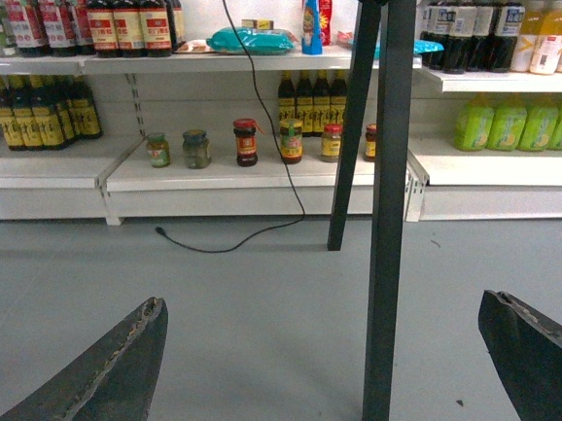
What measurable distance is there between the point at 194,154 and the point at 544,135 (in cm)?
111.6

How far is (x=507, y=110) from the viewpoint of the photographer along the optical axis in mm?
1222

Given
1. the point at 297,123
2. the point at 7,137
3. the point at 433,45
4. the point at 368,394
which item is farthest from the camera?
the point at 7,137

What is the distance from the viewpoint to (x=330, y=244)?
1094 millimetres

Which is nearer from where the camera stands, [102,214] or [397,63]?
[397,63]

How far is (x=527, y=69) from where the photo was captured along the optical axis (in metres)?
1.14

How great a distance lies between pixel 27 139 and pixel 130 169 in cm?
41.5

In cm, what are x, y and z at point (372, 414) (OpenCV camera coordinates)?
(14.6, 32.5, 60.8)

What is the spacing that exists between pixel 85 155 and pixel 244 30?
0.68m

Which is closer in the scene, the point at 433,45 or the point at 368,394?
the point at 368,394

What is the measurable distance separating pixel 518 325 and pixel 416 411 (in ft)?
2.28

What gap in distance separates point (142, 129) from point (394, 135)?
1.21 metres

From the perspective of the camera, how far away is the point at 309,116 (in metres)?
1.40

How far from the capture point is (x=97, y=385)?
6.8cm

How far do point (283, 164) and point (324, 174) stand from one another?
0.14m

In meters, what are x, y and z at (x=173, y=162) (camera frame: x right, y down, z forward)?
(-0.339, -0.151, 1.243)

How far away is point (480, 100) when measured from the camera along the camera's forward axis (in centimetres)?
123.0

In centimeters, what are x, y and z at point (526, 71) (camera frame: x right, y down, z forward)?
(72.3, -41.1, 114.1)

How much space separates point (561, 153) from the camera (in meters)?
1.27

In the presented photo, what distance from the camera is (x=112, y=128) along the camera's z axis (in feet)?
4.84

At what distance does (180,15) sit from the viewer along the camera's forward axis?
1182mm

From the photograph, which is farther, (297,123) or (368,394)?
(297,123)

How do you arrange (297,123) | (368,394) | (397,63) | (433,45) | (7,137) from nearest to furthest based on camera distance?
1. (397,63)
2. (368,394)
3. (433,45)
4. (297,123)
5. (7,137)
